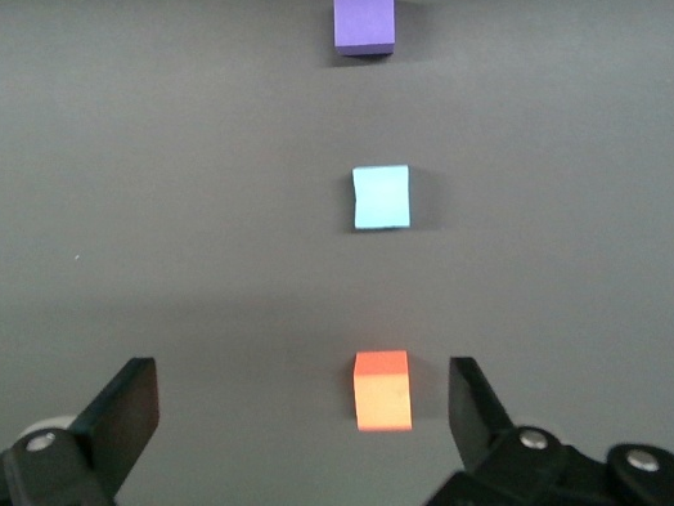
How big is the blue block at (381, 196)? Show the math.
Real size ≈ 6.8 cm
Edge pixels: (380, 166), (383, 227)
Size in the image = √((383 − 380)² + (227 − 166)²) = 61 px
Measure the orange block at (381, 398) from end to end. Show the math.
Real size ≈ 8.6 cm
Edge pixels: (380, 352), (383, 431)
Size in the image = √((383 − 380)² + (431 − 352)²) = 79 px
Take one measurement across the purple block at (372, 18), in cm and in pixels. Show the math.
Real size ≈ 6.0 cm
Edge pixels: (335, 20), (394, 18)
Size in the image = √((394 − 335)² + (20 − 18)²) = 59 px
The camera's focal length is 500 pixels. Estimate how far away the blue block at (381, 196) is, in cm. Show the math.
Depth = focal length × real size ÷ size in the image = 500 × 6.8 ÷ 61 = 55.7 cm
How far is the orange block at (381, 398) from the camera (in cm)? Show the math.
Depth = focal length × real size ÷ size in the image = 500 × 8.6 ÷ 79 = 54.4 cm
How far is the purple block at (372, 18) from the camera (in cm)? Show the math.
Depth = focal length × real size ÷ size in the image = 500 × 6.0 ÷ 59 = 50.8 cm
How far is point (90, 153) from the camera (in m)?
0.62
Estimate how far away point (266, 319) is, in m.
0.62
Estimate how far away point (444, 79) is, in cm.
56.1
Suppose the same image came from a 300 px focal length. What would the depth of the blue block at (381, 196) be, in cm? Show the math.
Depth = focal length × real size ÷ size in the image = 300 × 6.8 ÷ 61 = 33.4 cm
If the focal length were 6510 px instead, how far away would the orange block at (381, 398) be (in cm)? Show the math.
Depth = focal length × real size ÷ size in the image = 6510 × 8.6 ÷ 79 = 708.7 cm
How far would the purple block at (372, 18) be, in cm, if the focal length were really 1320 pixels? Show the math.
Depth = focal length × real size ÷ size in the image = 1320 × 6.0 ÷ 59 = 134.2 cm
